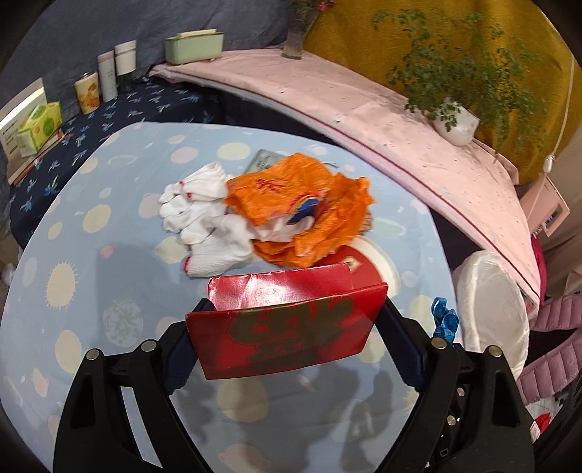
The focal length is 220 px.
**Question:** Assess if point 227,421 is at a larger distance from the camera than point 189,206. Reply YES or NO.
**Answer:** NO

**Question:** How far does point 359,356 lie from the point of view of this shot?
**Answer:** approximately 193 millimetres

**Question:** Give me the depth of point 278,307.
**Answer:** approximately 86 millimetres

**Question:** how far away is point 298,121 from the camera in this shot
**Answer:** approximately 415 millimetres

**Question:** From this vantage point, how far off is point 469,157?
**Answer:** approximately 542 millimetres

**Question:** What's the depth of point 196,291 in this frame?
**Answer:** approximately 201 millimetres

